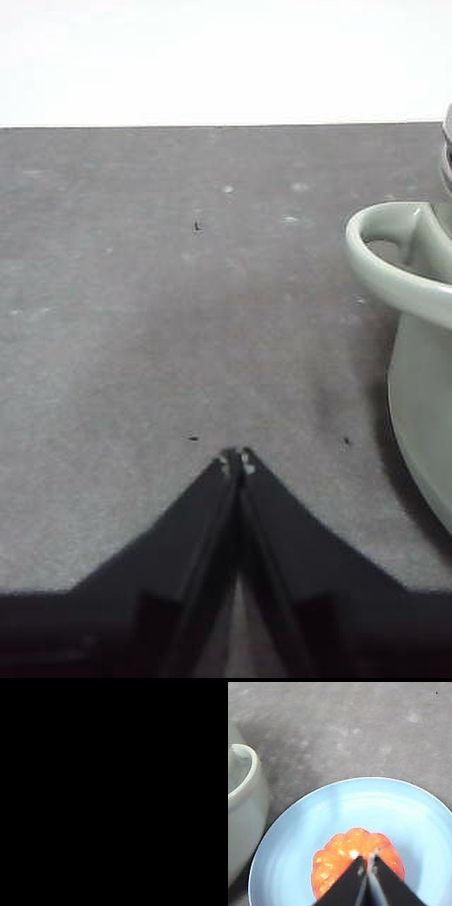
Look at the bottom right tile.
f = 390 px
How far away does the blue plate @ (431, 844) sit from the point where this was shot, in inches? 14.5 inches or so.
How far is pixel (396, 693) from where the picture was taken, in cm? Around 53.2 centimetres.
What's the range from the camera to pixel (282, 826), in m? It's about 0.403 metres away.
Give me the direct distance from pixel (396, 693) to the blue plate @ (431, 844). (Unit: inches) Estimated: 9.7 inches.
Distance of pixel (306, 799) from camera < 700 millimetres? yes
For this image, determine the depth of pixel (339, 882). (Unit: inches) Its depth is about 4.2 inches.
